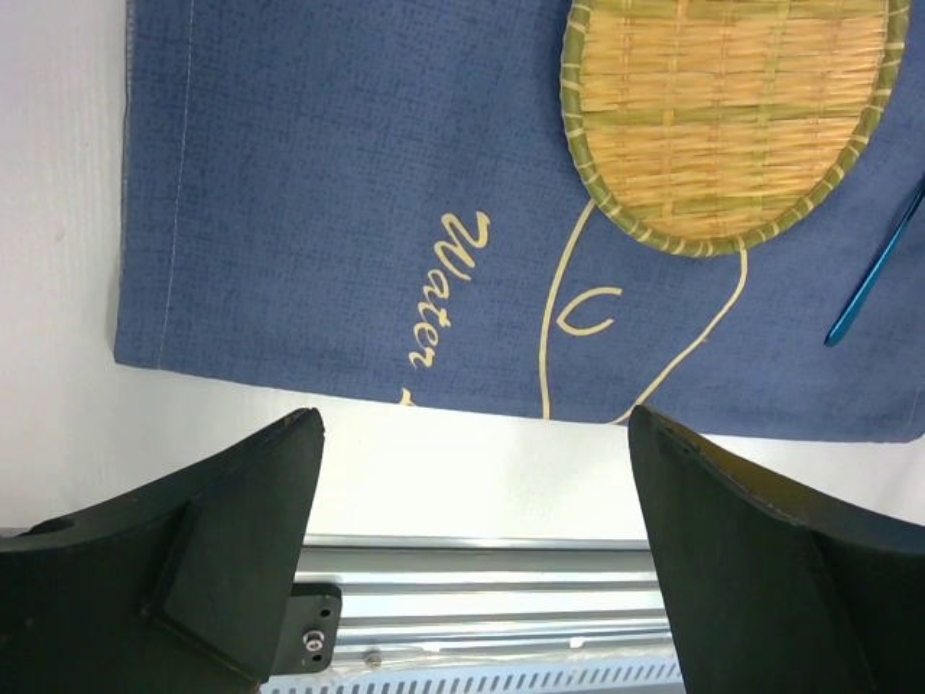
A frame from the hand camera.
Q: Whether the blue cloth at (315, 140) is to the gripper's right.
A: no
